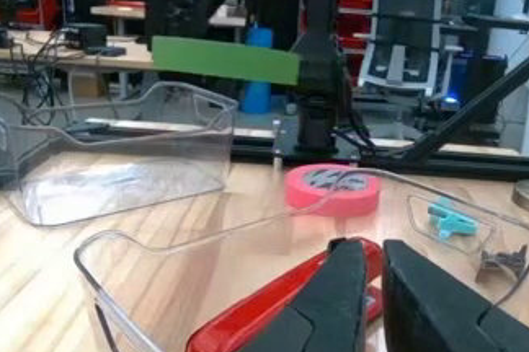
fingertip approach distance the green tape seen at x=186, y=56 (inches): 13
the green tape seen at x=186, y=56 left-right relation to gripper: left
